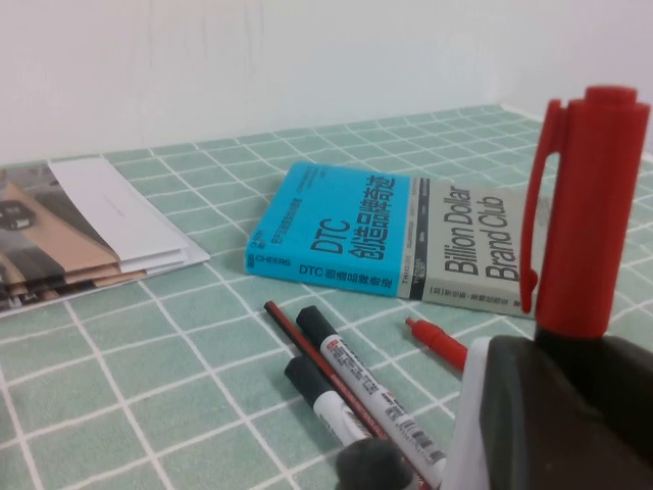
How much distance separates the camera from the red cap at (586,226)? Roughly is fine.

10 centimetres

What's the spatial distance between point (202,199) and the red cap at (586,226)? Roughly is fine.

47 centimetres

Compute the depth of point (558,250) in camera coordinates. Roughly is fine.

11 centimetres

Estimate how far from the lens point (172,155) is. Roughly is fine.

63 centimetres

